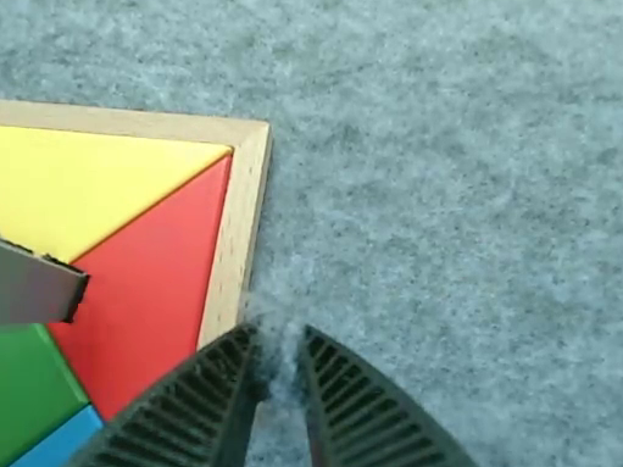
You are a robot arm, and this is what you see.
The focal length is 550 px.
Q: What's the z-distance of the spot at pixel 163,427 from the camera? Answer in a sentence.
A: The spot at pixel 163,427 sits about 3.7 in away.
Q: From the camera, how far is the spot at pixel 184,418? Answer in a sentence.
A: I'd estimate 3.8 in.
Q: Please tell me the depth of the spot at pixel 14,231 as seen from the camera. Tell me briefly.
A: 6.3 in.
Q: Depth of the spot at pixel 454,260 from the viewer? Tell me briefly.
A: Roughly 6.3 in.
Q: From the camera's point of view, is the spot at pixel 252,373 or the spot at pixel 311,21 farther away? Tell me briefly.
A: The spot at pixel 311,21.
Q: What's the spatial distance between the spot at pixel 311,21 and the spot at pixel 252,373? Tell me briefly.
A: Just about 5.0 in.
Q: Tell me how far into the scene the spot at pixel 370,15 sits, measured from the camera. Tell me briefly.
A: 7.4 in from the camera.
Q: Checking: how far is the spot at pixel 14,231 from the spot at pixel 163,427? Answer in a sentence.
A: That's roughly 3.8 in.
